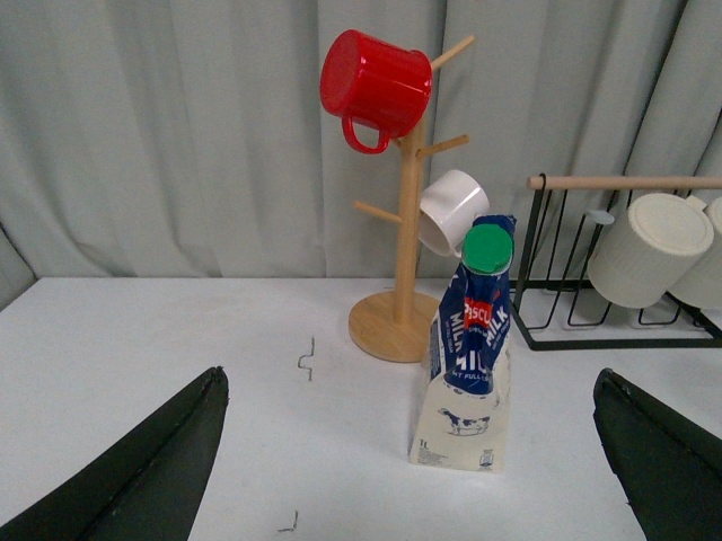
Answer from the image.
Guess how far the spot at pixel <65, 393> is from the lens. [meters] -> 0.441
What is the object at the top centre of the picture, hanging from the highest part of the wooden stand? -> A red mug
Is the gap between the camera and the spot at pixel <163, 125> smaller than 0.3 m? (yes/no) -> no
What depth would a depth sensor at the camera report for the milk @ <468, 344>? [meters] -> 0.294
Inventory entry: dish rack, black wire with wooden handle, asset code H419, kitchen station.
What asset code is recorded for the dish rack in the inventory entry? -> H419
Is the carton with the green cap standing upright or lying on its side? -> Upright
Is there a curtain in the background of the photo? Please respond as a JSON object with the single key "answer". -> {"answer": "yes"}
